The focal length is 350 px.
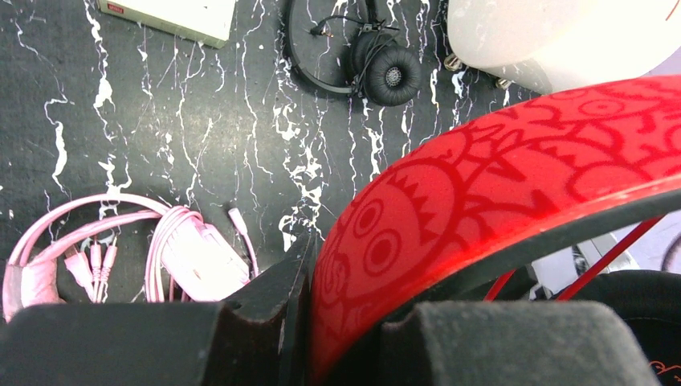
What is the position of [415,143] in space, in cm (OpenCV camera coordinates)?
(12.2, -7.9, 52.2)

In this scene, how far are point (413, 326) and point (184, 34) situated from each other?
0.396 meters

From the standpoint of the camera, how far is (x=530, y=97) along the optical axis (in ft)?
2.135

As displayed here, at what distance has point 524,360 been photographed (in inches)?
1.21

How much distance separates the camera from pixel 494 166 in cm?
6.2

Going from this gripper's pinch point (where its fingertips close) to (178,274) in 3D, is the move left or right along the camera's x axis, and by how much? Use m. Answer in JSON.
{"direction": "left", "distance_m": 0.125}

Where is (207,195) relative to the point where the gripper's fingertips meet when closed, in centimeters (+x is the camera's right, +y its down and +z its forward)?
(-13.8, -1.9, 23.4)

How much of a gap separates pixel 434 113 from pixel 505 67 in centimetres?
12.2

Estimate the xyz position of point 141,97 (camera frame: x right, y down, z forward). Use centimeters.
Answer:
(-19.2, -9.8, 34.3)

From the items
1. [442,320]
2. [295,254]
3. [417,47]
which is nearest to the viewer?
[442,320]

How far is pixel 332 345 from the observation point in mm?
69

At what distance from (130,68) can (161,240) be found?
176 mm

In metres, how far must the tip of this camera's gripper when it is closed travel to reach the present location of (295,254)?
0.036

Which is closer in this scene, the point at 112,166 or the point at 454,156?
the point at 454,156

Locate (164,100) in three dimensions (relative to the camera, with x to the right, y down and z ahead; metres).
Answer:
(-0.175, -0.098, 0.354)

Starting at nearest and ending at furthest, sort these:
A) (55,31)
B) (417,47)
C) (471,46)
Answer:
(55,31) < (471,46) < (417,47)

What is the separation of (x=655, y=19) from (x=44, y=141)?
61.9 cm

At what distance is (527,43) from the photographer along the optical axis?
15.59 inches

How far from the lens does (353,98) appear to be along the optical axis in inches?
18.24

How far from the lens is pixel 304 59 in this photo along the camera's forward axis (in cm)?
42.5

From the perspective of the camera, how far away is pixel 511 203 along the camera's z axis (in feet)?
0.181

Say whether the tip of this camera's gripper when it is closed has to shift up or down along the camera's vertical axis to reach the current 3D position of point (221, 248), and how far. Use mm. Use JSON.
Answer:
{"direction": "down", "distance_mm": 29}

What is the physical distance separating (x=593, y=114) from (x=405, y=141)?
18.17 inches

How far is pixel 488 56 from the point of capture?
443mm

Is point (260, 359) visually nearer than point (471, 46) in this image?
Yes

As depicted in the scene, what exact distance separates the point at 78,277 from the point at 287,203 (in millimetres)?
222

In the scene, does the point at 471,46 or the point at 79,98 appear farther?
the point at 471,46
